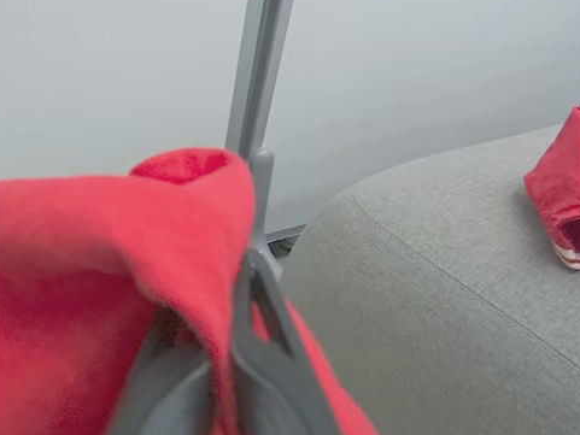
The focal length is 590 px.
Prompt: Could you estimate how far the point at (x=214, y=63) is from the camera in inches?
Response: 26.8 inches

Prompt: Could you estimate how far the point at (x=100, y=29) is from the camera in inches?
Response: 22.1 inches

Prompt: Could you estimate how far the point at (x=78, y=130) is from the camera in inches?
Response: 23.7 inches

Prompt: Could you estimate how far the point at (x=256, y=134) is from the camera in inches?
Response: 31.4 inches

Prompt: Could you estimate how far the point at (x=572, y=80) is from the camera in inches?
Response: 55.4 inches

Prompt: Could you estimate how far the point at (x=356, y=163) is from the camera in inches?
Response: 39.4 inches

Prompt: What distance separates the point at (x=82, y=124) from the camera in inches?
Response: 23.7 inches

